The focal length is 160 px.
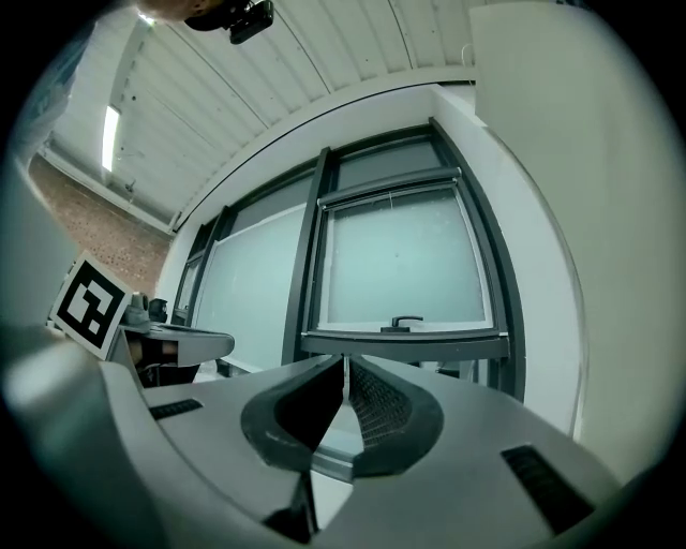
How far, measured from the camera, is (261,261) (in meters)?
1.153

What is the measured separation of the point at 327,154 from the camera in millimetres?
1178

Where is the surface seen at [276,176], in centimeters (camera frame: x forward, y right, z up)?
(151.4, -77.0, 108.7)

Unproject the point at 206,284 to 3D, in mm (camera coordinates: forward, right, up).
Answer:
(1500, -1597, -95)

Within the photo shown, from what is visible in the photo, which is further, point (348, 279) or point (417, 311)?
point (348, 279)

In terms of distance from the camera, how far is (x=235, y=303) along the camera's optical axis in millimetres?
1132

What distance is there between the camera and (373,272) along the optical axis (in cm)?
77.6

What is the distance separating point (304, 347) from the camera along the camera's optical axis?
2.306 ft

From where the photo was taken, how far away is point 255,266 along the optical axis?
45.70 inches

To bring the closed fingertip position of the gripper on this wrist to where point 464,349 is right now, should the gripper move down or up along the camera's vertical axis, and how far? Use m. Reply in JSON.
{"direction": "down", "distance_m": 0.200}

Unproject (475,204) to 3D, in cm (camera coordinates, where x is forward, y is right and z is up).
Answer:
(58.2, 58.0, 32.6)

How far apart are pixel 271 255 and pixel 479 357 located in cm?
129.1

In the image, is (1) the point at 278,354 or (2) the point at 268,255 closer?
(1) the point at 278,354

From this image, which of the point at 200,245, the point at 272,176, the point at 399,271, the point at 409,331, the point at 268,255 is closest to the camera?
the point at 409,331

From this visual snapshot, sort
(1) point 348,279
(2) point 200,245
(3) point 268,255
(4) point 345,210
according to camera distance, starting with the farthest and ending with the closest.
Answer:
(2) point 200,245, (3) point 268,255, (4) point 345,210, (1) point 348,279

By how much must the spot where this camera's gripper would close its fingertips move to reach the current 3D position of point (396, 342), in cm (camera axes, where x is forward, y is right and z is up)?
(46.4, 19.2, -19.6)

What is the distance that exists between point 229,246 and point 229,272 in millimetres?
388

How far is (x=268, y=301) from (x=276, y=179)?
52.99 inches

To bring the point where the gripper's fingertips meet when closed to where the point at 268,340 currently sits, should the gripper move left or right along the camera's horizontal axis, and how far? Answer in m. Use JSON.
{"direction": "left", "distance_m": 0.464}

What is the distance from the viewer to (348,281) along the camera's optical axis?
0.816m

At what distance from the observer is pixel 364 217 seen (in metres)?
0.915

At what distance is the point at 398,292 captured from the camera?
69.9 cm

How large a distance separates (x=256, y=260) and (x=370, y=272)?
926mm

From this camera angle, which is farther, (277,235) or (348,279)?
(277,235)

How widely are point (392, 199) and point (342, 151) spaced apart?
2.664 feet

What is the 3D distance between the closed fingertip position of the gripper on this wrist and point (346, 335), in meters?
0.572

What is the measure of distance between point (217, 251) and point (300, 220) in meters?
1.335
